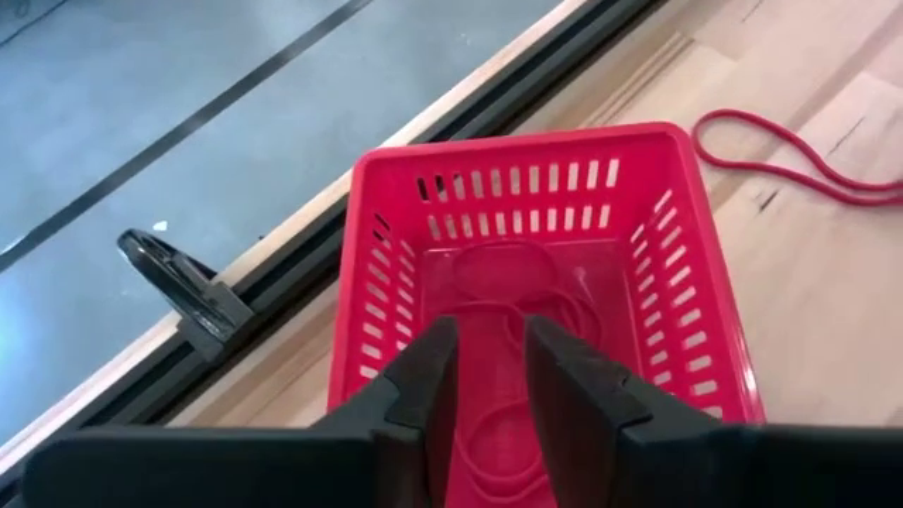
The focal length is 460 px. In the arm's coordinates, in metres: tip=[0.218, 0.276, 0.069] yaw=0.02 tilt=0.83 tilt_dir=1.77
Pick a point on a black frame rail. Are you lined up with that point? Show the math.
Black frame rail: pixel (158, 387)
Spot straight below the gripper: (518, 393)
Gap right in the picture: about -0.143 m
Gap up in the picture: about 0.004 m
Picture right, in the arm's axes = (cos(yaw), sin(yaw)) = (cos(0.02), sin(0.02)) = (1.000, 0.020)
Picture up, in the arm's axes = (-sin(yaw), cos(yaw)) = (-0.020, 1.000)
Move = gap right * picture right + gap up * picture up = -0.143 * (1.000, 0.020) + 0.004 * (-0.020, 1.000) = (-0.143, 0.001) m
New position = tip + move = (0.218, 0.276) + (-0.143, 0.001) = (0.075, 0.277) m
Length of the move = sqrt((-0.143)^2 + 0.001^2) = 0.143 m
Lined up (within 0.02 m)? 0.143 >= 0.02, so no
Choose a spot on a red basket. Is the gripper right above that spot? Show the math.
Red basket: pixel (522, 223)
Spot straight below the gripper: (518, 393)
Gap right in the picture: about 0.006 m
Gap up in the picture: about 0.065 m
Picture right, in the arm's axes = (cos(yaw), sin(yaw)) = (cos(0.02), sin(0.02)) = (1.000, 0.020)
Picture up, in the arm's axes = (-sin(yaw), cos(yaw)) = (-0.020, 1.000)
Move = gap right * picture right + gap up * picture up = 0.006 * (1.000, 0.020) + 0.065 * (-0.020, 1.000) = (0.005, 0.065) m
New position = tip + move = (0.218, 0.276) + (0.005, 0.065) = (0.223, 0.341) m
Length of the move = sqrt(0.005^2 + 0.065^2) = 0.065 m
Lined up (within 0.02 m)? 0.065 >= 0.02, so no
